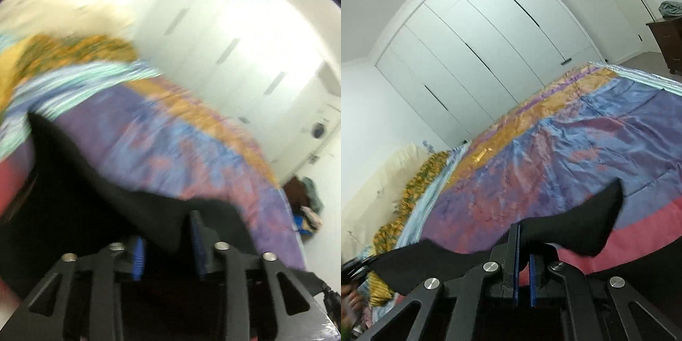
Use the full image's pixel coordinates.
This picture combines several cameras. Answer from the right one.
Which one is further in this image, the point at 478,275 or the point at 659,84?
the point at 659,84

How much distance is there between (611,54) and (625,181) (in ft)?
8.54

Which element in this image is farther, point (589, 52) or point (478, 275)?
point (589, 52)

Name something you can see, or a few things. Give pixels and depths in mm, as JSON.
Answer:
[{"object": "bed", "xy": [627, 129], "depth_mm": 403}]

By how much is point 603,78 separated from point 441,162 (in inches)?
59.39

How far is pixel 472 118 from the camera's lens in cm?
243.5

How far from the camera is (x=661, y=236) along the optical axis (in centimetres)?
19.4

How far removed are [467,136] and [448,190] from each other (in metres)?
1.59

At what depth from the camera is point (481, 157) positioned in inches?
45.49

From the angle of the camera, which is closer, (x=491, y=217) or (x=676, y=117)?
(x=676, y=117)

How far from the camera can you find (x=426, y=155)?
193.3 centimetres

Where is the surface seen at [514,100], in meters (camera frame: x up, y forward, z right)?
(0.867, 2.254, 0.035)

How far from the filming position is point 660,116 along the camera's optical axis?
0.34 m

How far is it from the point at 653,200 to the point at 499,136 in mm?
1073

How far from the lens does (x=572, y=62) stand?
6.197 feet

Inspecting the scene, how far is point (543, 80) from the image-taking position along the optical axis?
2.07m

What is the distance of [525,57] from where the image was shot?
193.0 cm

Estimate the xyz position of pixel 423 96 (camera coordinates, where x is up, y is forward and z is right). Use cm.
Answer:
(102.6, 228.2, -121.3)
